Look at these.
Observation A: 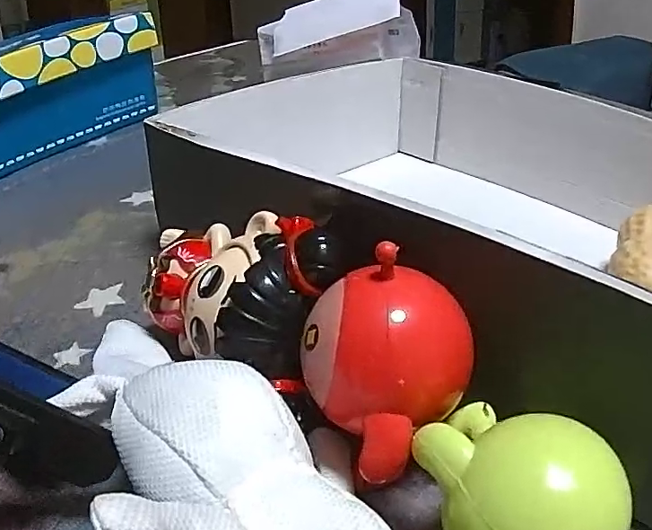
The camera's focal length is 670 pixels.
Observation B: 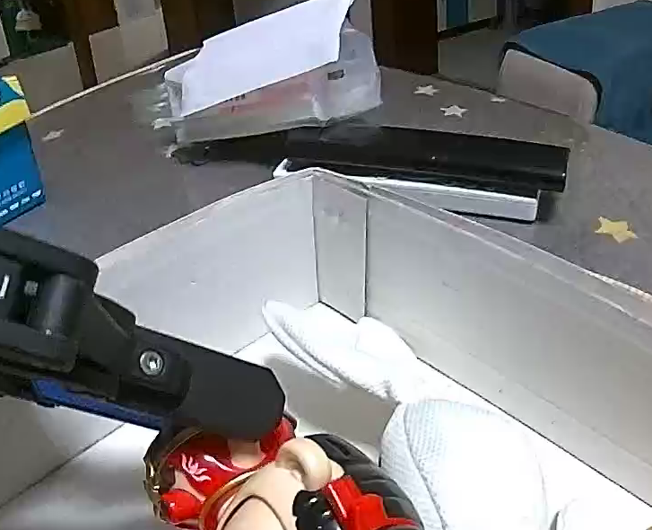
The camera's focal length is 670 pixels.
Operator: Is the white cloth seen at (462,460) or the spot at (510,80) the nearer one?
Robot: white cloth seen at (462,460)
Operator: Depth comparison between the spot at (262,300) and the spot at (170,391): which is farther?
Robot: spot at (262,300)
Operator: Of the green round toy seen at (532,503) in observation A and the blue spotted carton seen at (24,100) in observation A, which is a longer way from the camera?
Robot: blue spotted carton
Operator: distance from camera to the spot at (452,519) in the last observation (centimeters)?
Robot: 16.0
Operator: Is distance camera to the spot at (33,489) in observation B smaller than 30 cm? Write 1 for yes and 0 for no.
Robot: 1
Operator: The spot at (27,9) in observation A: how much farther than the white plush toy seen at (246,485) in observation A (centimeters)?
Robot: 397.6
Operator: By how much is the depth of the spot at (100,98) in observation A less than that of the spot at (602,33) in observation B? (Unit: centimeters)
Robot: 68.7
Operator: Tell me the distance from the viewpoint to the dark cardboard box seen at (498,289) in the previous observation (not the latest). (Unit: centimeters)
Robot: 18.9
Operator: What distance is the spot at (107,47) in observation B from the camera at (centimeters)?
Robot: 352.1
